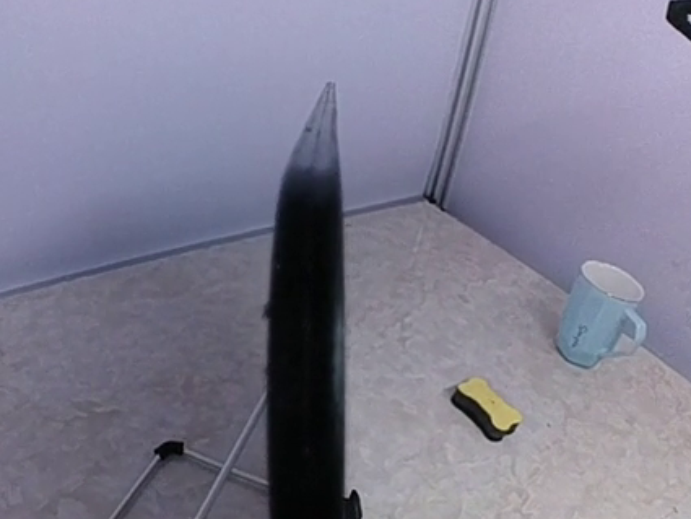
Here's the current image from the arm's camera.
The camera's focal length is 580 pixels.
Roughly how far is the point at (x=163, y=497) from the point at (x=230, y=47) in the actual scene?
Close to 19.9 inches.
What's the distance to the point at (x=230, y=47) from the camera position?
Estimated at 25.7 inches.
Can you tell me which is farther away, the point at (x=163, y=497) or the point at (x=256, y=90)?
The point at (x=256, y=90).
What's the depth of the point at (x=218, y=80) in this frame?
It's about 26.3 inches away.
